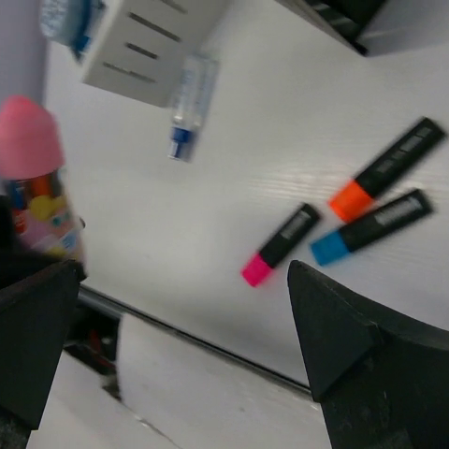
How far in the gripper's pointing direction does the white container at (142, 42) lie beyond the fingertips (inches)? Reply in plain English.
For the fingertips to be even with the white container at (142, 42), the arm must advance 13.9 inches.

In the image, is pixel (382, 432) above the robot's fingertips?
No.

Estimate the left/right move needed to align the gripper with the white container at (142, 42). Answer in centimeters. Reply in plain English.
The side-to-side move that centers the gripper on the white container at (142, 42) is 5.9 centimeters to the left.

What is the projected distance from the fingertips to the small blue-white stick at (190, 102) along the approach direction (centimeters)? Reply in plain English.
The fingertips would come level with the small blue-white stick at (190, 102) after a forward move of 32.3 centimeters.

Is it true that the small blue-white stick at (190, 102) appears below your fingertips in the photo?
No.

